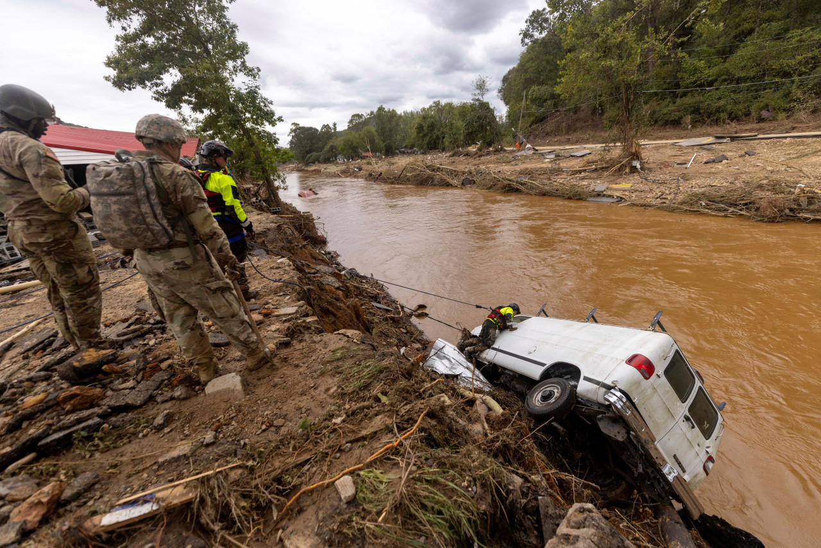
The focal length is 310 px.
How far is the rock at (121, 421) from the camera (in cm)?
235.4
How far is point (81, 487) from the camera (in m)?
1.821
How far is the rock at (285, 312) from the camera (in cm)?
415.6
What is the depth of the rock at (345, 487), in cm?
183.3
